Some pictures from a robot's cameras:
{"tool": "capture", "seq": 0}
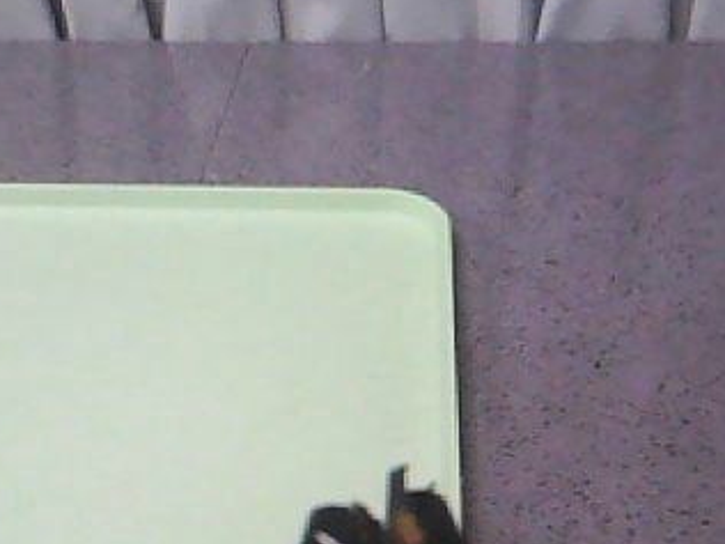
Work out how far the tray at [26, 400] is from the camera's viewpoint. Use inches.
Along the camera's viewing axis, the tray at [26, 400] is 16.8 inches out.

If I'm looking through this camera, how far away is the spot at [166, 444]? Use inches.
The z-distance from the camera to the spot at [166, 444] is 16.0 inches.

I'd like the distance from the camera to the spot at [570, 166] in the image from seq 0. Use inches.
The photo places the spot at [570, 166] in the image from seq 0 at a depth of 23.3 inches.

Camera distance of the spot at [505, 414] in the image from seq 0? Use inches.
Looking through the camera, the spot at [505, 414] in the image from seq 0 is about 16.6 inches away.

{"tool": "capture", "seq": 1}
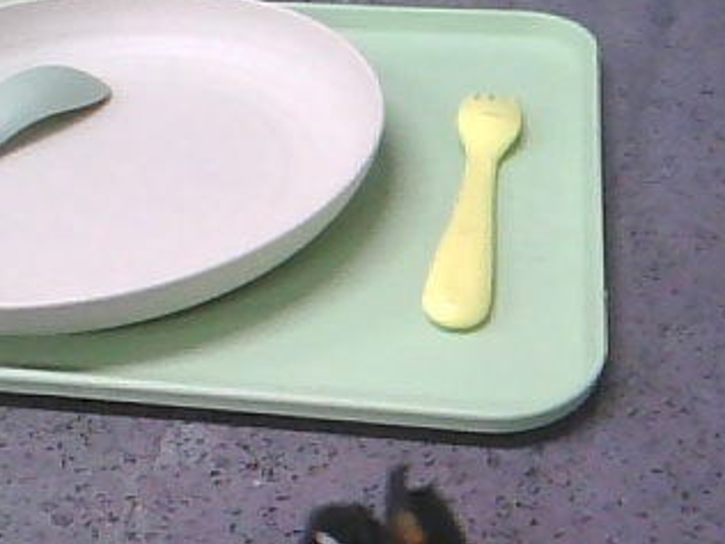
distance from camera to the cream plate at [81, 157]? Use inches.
The cream plate at [81, 157] appears at a camera distance of 17.5 inches.

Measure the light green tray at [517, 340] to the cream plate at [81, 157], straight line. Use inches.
Taking depth into account, the light green tray at [517, 340] and the cream plate at [81, 157] are 7.7 inches apart.

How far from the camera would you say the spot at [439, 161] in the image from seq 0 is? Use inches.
The spot at [439, 161] in the image from seq 0 appears at a camera distance of 23.5 inches.

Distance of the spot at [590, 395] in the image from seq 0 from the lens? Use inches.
The camera sees the spot at [590, 395] in the image from seq 0 at a depth of 17.0 inches.

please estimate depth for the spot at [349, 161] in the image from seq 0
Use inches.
Looking through the camera, the spot at [349, 161] in the image from seq 0 is about 23.6 inches away.

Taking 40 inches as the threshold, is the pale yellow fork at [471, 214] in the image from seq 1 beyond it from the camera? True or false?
False

